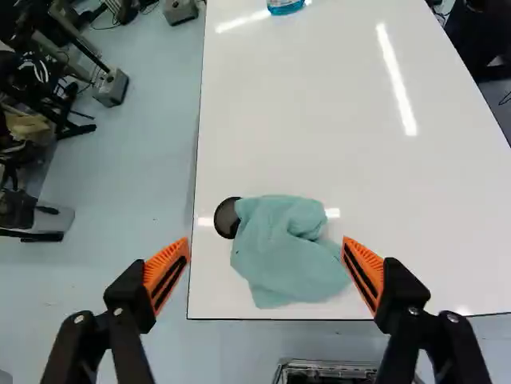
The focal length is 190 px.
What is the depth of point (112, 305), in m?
0.102
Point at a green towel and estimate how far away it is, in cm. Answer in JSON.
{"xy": [288, 266], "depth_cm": 27.8}
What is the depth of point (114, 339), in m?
0.091
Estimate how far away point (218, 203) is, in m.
0.401
